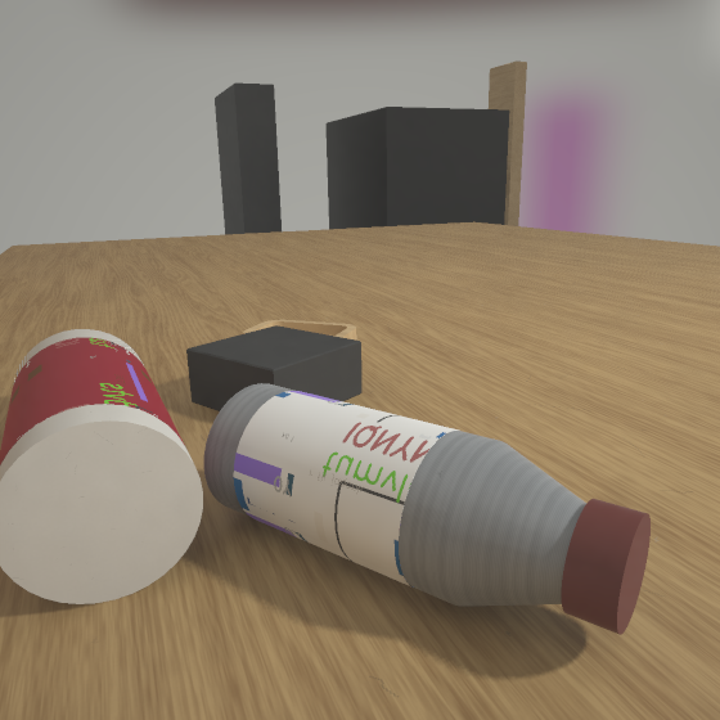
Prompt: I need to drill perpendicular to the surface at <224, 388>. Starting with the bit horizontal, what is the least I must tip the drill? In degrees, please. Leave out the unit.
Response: 0

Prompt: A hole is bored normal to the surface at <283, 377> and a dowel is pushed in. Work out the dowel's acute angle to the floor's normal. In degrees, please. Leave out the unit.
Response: 90

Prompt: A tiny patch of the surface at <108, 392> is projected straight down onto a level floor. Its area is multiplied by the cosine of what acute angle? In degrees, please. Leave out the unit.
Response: 15

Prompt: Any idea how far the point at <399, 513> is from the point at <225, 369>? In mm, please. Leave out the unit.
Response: 177

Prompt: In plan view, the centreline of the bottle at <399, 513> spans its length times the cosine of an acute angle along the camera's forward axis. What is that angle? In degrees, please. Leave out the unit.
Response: 53

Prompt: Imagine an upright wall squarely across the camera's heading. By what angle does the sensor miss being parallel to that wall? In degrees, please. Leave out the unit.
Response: 16

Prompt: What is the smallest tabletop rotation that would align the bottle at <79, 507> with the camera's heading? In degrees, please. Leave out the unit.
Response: 25

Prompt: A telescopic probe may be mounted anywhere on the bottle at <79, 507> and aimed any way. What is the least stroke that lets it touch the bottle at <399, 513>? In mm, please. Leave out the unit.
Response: 5

